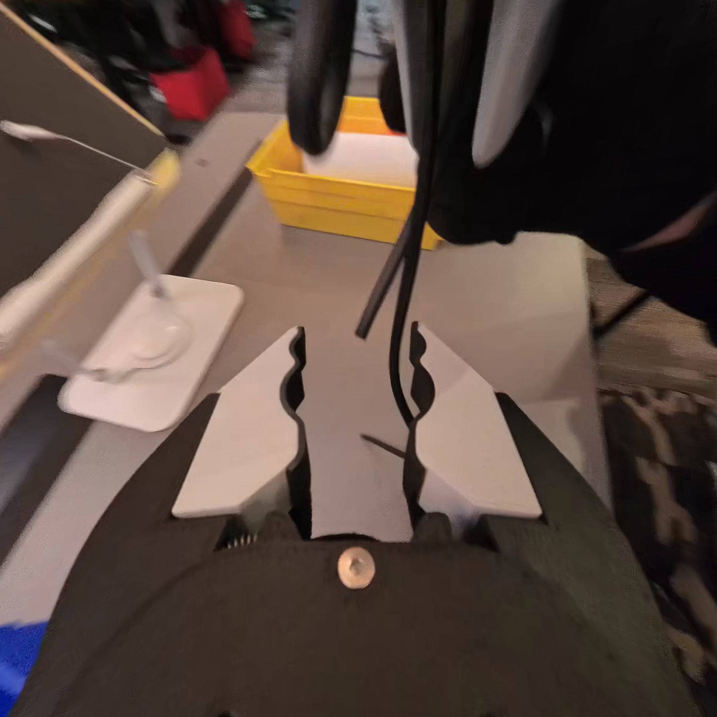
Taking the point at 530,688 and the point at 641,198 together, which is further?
the point at 641,198

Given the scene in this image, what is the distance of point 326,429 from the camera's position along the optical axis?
1.131 ft

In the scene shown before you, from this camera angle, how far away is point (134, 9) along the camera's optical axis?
1.567 m

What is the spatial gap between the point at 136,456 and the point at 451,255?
1.603ft

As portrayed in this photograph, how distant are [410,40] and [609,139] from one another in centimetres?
10.8

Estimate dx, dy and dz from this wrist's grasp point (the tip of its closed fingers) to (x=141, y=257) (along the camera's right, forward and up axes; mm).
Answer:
(-268, 220, 110)

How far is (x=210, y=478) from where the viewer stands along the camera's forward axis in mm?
67

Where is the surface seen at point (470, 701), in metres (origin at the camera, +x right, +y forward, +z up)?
(0.014, 0.037, -0.042)

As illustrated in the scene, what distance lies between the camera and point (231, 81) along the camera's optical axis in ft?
7.899

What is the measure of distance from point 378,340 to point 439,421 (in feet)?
1.036

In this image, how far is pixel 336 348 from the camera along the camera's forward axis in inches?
15.48

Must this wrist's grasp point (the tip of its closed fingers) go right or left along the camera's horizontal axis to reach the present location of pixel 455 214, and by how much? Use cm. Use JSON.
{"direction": "right", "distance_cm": 4.6}

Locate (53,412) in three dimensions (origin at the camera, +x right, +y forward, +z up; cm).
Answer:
(-38.4, 37.9, -6.8)

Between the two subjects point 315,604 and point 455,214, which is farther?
point 455,214

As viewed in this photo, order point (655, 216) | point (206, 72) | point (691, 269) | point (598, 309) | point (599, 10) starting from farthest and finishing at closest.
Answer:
point (206, 72)
point (598, 309)
point (691, 269)
point (655, 216)
point (599, 10)

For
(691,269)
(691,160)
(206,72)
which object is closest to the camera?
(691,160)

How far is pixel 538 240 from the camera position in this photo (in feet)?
1.487

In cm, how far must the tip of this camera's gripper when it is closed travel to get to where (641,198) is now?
16.1

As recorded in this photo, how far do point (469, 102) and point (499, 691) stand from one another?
145mm

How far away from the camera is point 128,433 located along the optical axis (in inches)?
14.13

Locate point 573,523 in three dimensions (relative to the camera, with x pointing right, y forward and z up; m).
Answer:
(0.042, 0.059, -0.032)

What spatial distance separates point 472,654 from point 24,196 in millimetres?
395

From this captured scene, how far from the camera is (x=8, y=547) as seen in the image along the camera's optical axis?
31.0 cm

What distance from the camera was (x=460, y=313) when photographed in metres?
0.403

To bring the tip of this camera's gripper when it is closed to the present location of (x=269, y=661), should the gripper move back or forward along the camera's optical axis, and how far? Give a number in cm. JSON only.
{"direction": "back", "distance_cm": 11.2}

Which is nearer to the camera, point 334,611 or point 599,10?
point 334,611

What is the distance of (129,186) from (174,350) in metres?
0.193
